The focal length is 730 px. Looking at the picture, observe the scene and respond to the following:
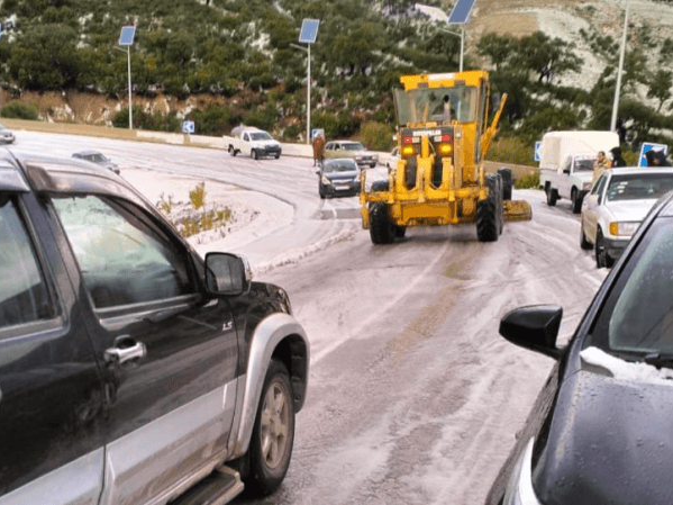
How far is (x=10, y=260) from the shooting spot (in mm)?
2309

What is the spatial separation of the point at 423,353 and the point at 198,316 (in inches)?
155

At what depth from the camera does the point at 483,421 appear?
5.10 m

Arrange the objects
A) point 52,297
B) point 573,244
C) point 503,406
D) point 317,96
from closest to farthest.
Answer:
point 52,297 < point 503,406 < point 573,244 < point 317,96

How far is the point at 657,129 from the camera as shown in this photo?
62.8 m

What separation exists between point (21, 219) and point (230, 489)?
167 centimetres

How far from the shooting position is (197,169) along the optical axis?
38.3 m

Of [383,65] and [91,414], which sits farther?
[383,65]

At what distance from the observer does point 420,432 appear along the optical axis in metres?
4.89

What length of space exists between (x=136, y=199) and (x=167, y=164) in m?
38.1

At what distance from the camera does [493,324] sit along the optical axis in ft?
26.2

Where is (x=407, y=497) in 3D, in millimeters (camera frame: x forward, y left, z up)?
(3983, -380, -1320)

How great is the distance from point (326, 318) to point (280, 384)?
4.27 m

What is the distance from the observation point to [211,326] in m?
3.29

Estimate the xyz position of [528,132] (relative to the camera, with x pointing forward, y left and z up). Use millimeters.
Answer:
(62193, -16020, 10043)

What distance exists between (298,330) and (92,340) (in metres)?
1.79

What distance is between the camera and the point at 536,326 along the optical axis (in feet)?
10.8

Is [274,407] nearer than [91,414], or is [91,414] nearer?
[91,414]

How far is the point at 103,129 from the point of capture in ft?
186

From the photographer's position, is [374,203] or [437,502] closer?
[437,502]

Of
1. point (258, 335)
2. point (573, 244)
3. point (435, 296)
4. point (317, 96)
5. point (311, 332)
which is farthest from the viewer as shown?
point (317, 96)

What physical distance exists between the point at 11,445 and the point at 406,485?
2564 mm

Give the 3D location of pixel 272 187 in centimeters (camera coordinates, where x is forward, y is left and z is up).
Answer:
(3094, 271, 275)
